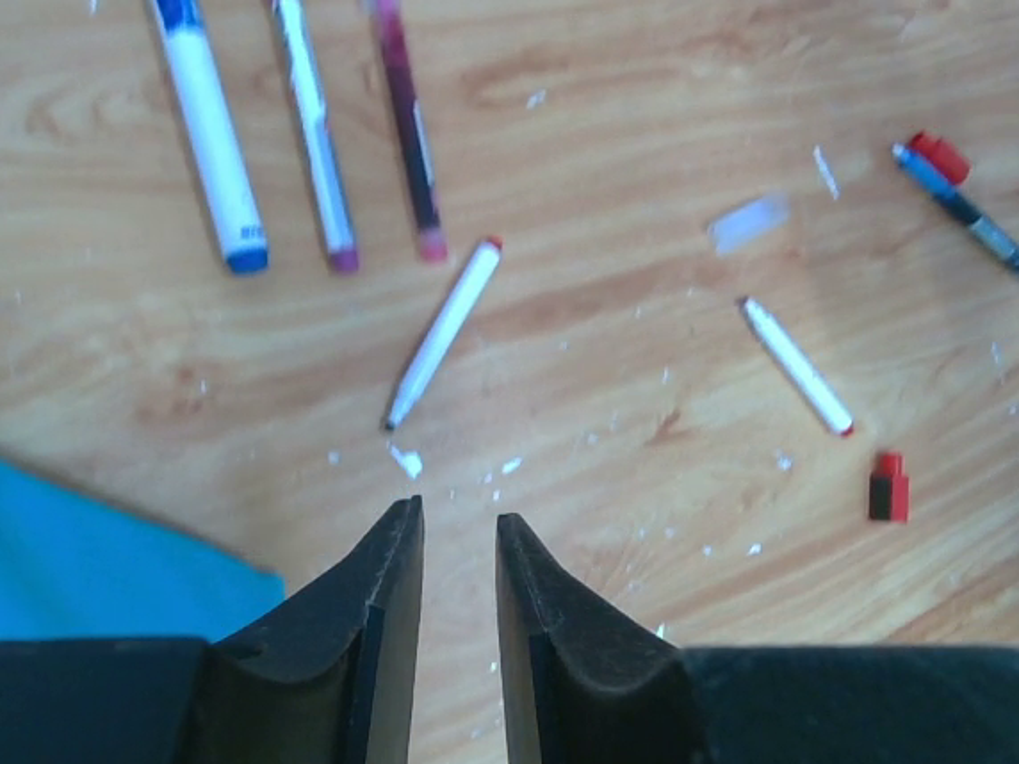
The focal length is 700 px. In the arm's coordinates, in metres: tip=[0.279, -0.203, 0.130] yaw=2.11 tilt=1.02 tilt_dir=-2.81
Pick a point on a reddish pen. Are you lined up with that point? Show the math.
Reddish pen: pixel (399, 63)
Going straight down, the gripper lands at: (362, 514)
Offset right in the picture ≈ 0.003 m
Offset up in the picture ≈ 0.169 m
Picture right, in the arm's axes = (cos(yaw), sin(yaw)) = (cos(2.11), sin(2.11)) = (-0.513, 0.858)
Picture up, in the arm's axes = (-sin(yaw), cos(yaw)) = (-0.858, -0.513)
Move = offset right × picture right + offset up × picture up = 0.003 × (-0.513, 0.858) + 0.169 × (-0.858, -0.513) = (-0.147, -0.084) m
New position = tip + move = (0.279, -0.203) + (-0.147, -0.084) = (0.132, -0.287) m
Distance to move = √((-0.147)² + (-0.084)²) = 0.169 m
Lined up (within 0.02 m)? 0.169 ≥ 0.02, so no
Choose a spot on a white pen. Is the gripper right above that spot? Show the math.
White pen: pixel (467, 292)
Going straight down, the gripper lands at: (362, 514)
Offset right in the picture ≈ 0.035 m
Offset up in the picture ≈ 0.085 m
Picture right, in the arm's axes = (cos(yaw), sin(yaw)) = (cos(2.11), sin(2.11)) = (-0.513, 0.858)
Picture up, in the arm's axes = (-sin(yaw), cos(yaw)) = (-0.858, -0.513)
Move = offset right × picture right + offset up × picture up = 0.035 × (-0.513, 0.858) + 0.085 × (-0.858, -0.513) = (-0.091, -0.014) m
New position = tip + move = (0.279, -0.203) + (-0.091, -0.014) = (0.188, -0.217) m
Distance to move = √((-0.091)² + (-0.014)²) = 0.092 m
Lined up (within 0.02 m)? 0.092 ≥ 0.02, so no
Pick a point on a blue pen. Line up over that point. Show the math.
Blue pen: pixel (914, 164)
Going straight down, the gripper lands at: (362, 514)
Offset right in the picture ≈ 0.272 m
Offset up in the picture ≈ 0.182 m
Picture right, in the arm's axes = (cos(yaw), sin(yaw)) = (cos(2.11), sin(2.11)) = (-0.513, 0.858)
Picture up, in the arm's axes = (-sin(yaw), cos(yaw)) = (-0.858, -0.513)
Move = offset right × picture right + offset up × picture up = 0.272 × (-0.513, 0.858) + 0.182 × (-0.858, -0.513) = (-0.296, 0.140) m
New position = tip + move = (0.279, -0.203) + (-0.296, 0.140) = (-0.017, -0.063) m
Distance to move = √((-0.296)² + 0.140²) = 0.327 m
Lined up already (within 0.02 m)? 0.327 ≥ 0.02, so no
